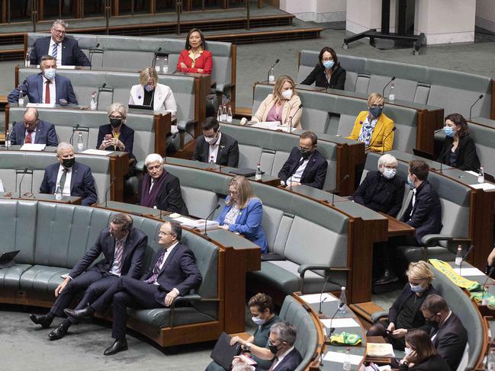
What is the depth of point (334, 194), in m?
16.47
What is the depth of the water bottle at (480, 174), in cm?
1501.6
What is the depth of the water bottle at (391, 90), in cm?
1923.4
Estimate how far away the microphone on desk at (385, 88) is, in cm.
1962.5
